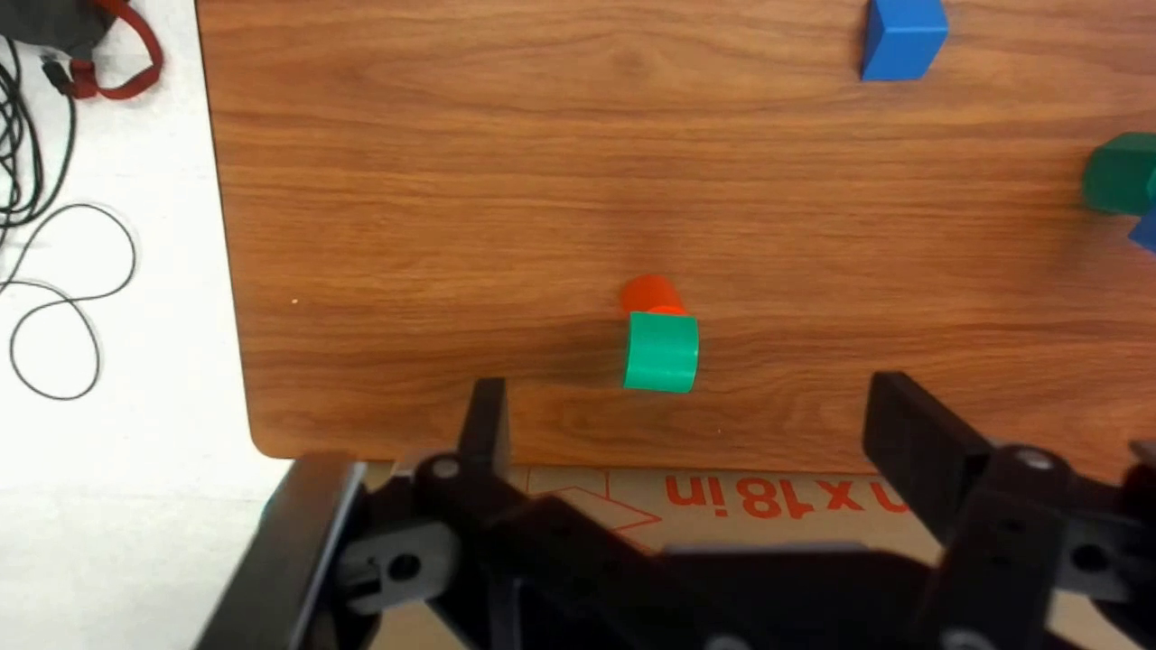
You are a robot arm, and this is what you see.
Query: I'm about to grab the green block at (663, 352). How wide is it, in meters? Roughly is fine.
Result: 0.03 m
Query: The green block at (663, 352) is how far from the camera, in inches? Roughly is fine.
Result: 11 in
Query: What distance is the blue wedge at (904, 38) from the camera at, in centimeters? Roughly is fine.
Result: 30 cm
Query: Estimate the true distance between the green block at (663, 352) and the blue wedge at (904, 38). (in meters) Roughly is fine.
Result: 0.18 m
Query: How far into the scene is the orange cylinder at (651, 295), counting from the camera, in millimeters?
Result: 324 mm
